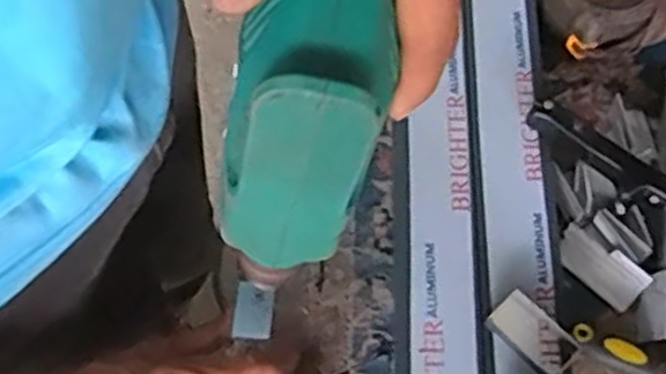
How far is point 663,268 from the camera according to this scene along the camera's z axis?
1.624 feet

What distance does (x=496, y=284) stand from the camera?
48.5 centimetres

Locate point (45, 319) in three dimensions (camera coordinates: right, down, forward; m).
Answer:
(-0.165, 0.077, 0.482)

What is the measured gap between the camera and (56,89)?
0.353 m

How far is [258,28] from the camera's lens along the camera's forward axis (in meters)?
0.296

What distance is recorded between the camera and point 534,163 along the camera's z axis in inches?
20.45

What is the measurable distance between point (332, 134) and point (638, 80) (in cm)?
37.3

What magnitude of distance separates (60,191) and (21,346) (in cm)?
9.9

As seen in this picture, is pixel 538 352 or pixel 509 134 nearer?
pixel 538 352

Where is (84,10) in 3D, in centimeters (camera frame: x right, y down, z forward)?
(-9.7, -6.9, 33.4)

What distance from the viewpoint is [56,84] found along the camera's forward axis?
35.2 cm

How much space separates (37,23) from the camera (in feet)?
1.071

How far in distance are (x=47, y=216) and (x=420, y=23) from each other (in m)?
0.251

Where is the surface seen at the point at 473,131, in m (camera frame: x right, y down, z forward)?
(0.092, -0.036, 0.533)

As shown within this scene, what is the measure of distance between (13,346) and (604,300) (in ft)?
1.161

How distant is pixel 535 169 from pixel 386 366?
0.157 meters

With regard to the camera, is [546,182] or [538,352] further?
[546,182]

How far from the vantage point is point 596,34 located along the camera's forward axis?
53.8 cm

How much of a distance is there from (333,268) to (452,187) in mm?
91

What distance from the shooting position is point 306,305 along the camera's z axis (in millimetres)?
505

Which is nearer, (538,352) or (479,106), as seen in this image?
(538,352)
